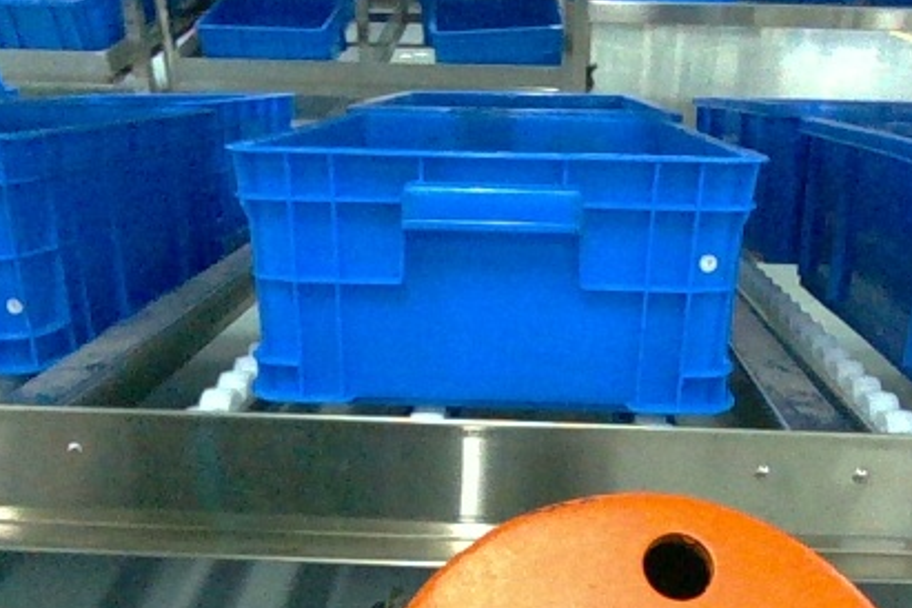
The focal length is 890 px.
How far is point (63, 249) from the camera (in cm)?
63.1
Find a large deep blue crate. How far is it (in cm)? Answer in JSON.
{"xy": [453, 256], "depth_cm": 53.6}
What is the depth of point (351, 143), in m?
0.830
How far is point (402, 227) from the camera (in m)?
0.516
